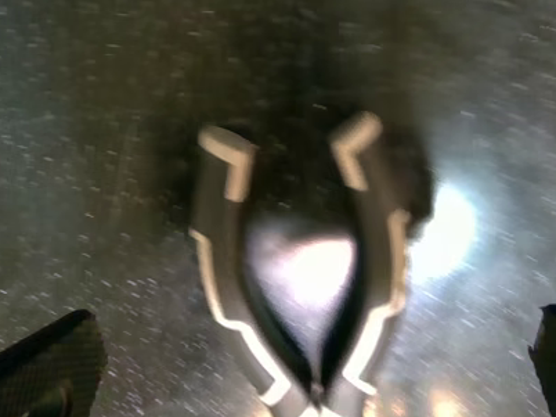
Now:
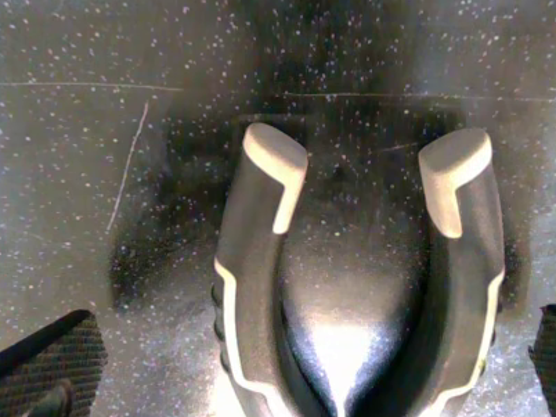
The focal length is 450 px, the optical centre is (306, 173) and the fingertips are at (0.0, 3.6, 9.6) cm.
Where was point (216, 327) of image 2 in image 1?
[199, 283]
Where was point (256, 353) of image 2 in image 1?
[232, 298]
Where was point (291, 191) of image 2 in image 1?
[240, 169]
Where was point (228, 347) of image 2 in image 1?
[208, 294]
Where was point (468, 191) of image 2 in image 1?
[364, 156]
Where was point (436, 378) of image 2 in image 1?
[365, 301]
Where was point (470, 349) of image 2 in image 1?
[386, 273]
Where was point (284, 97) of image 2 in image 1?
[229, 107]
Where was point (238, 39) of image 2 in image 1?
[193, 71]
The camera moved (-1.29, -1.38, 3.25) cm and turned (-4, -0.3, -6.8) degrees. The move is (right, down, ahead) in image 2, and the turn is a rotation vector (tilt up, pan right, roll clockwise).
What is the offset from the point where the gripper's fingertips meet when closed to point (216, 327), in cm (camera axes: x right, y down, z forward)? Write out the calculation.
Match in image 1: (199, 283)
Lens distortion: small
Corrected for the turn = (199, 283) rotated by (4, 0.3, 6.8) degrees = (193, 237)
Shift in y = 237 - 327 = -90 px
Pixels from centre = 237 - 173 = 64 px
Depth = (focal length * move down - pixels from centre * move ahead) / shift = (450 * (-1.38) - 64 * 3.25) / (-90) = (-621 - 208) / (-90) = -829 / (-90) = 9.2 cm
Right of the camera = (x - centre x) * depth / focal length = (216 - 306) * 9.2 / 450 = -1.8 cm
Down from the camera = (y - centre y) * depth / focal length = (327 - 173) * 9.2 / 450 = 3.1 cm
Offset = (right, down, depth) - fingertips = (-1.8, 3.1, 9.2) - (0.0, 3.6, 9.6) = (-1.8, -0.5, -0.4) cm
Between the fingers? yes
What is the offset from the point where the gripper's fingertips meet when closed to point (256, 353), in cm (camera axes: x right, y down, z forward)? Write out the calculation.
Match in image 1: (232, 298)
Lens distortion: small
Corrected for the turn = (232, 298) rotated by (4, 0.3, 6.8) degrees = (223, 255)
Shift in y = 255 - 353 = -98 px
Pixels from centre = 255 - 173 = 82 px
Depth = (focal length * move down - pixels from centre * move ahead) / shift = (450 * (-1.38) - 82 * 3.25) / (-98) = (-621 - 266.5) / (-98) = -887.5 / (-98) = 9.1 cm
Right of the camera = (x - centre x) * depth / focal length = (256 - 306) * 9.1 / 450 = -1.0 cm
Down from the camera = (y - centre y) * depth / focal length = (353 - 173) * 9.1 / 450 = 3.6 cm
Offset = (right, down, depth) - fingertips = (-1.0, 3.6, 9.1) - (0.0, 3.6, 9.6) = (-1.0, 0.0, -0.5) cm
Between the fingers? yes
